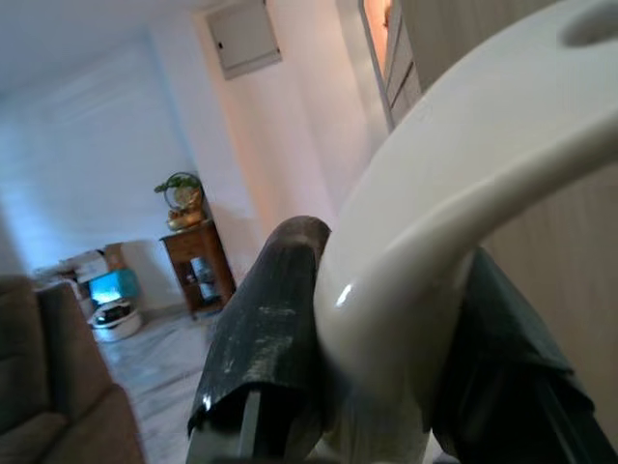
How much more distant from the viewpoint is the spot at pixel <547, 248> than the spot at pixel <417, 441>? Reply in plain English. From the camera, the spot at pixel <547, 248> is more distant than the spot at pixel <417, 441> by 0.766 m.
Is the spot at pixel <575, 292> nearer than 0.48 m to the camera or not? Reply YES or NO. NO.
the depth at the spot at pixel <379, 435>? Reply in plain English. The camera sees the spot at pixel <379, 435> at a depth of 0.067 m.
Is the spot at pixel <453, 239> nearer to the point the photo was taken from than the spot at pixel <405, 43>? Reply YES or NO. YES.
